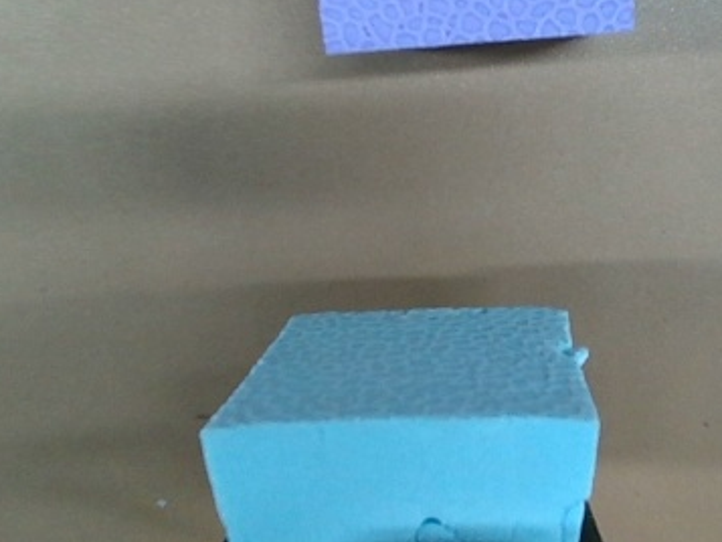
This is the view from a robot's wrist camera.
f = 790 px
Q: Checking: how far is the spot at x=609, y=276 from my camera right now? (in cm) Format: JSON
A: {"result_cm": 20.6}
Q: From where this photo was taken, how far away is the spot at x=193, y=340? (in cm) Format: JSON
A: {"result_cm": 23.3}
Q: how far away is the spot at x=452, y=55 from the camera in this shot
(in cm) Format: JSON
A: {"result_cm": 19.6}
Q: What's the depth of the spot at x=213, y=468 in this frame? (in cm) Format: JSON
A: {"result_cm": 12.0}
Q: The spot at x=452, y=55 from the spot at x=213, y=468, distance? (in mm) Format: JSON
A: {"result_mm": 122}
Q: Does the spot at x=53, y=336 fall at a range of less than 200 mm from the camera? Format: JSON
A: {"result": false}
